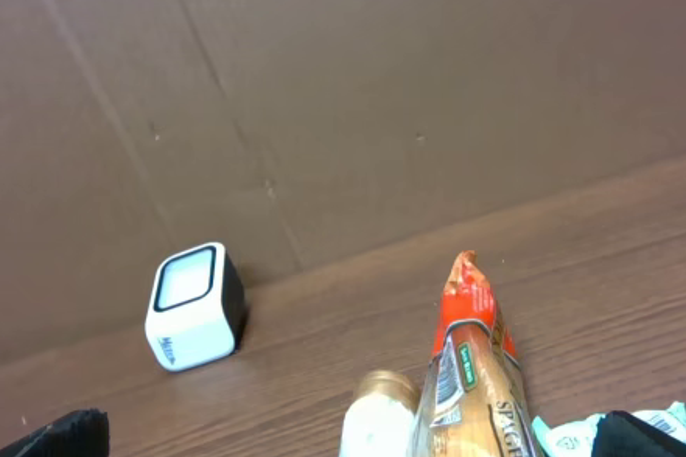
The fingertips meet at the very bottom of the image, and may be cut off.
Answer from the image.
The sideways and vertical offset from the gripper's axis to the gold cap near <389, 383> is 2.6 cm to the right and 14.7 cm down.
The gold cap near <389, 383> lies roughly 24.9 cm from the fingertips.
